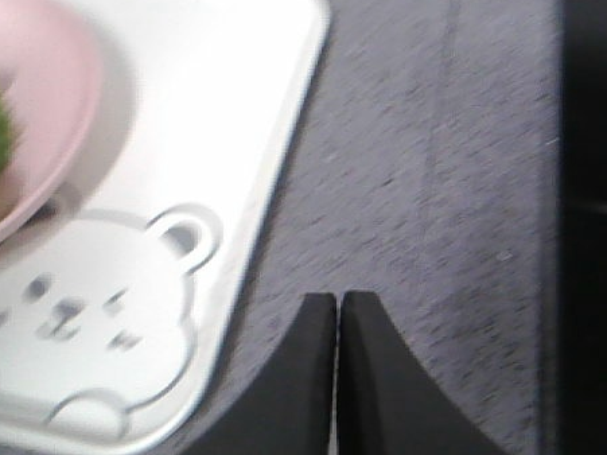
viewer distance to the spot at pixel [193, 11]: 39 centimetres.
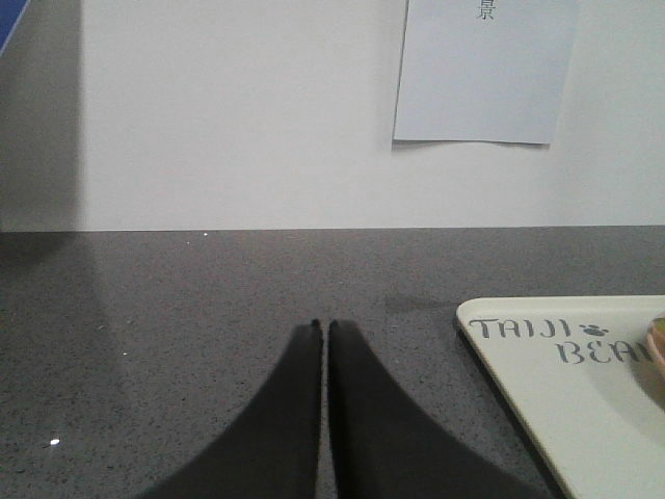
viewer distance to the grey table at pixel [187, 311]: 44 centimetres.
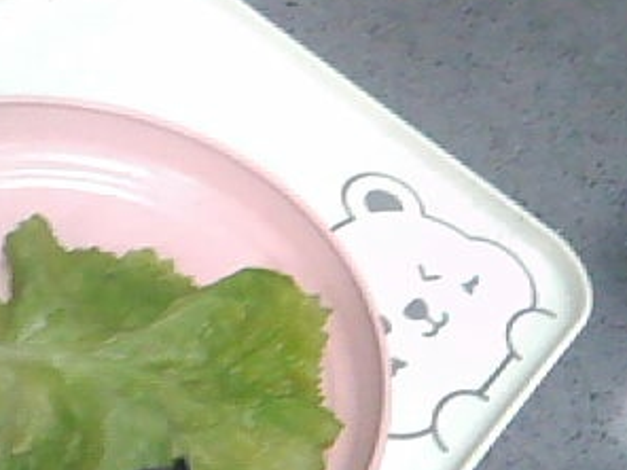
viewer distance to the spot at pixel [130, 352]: 31 centimetres.
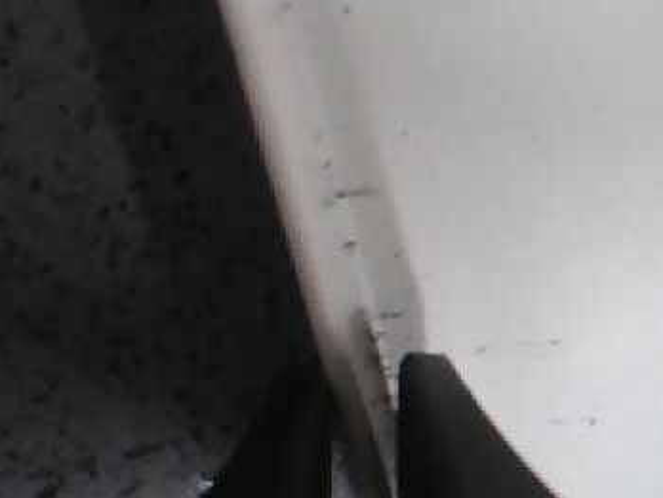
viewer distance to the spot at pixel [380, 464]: 13 centimetres.
